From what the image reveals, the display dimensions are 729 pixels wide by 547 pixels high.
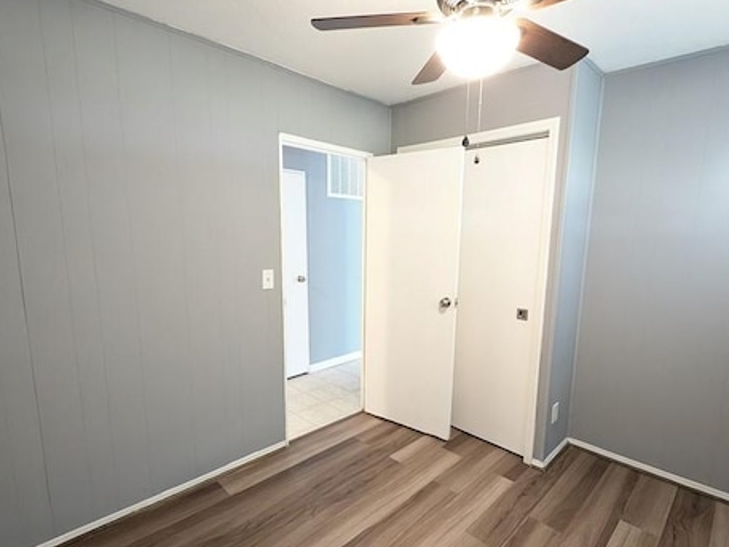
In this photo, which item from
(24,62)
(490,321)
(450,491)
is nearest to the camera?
(24,62)

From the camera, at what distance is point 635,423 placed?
7.01 feet

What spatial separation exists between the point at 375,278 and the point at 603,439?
6.01ft

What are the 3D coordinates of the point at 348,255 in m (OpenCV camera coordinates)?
(-0.14, -0.18, 4.15)

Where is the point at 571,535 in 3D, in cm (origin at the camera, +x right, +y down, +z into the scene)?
(98, 124, 169)

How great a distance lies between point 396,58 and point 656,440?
8.49ft

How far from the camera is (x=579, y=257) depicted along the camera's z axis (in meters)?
2.26

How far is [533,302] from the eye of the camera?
7.22ft

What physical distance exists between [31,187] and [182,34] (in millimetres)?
965

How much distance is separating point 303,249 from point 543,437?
103 inches

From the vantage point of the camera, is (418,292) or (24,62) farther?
(418,292)

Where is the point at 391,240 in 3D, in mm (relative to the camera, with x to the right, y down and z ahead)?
(206, -228, 2709)

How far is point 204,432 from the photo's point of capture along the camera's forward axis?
2.12m

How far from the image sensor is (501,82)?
2268 millimetres

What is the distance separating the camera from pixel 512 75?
221 centimetres

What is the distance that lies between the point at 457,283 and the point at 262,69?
5.45 ft

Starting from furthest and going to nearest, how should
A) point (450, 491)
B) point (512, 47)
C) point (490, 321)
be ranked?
point (490, 321)
point (450, 491)
point (512, 47)

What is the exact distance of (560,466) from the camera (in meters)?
2.21

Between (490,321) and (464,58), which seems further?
(490,321)

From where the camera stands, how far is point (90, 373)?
1753 mm

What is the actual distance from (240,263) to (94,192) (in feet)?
2.30

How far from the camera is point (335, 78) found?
241 centimetres
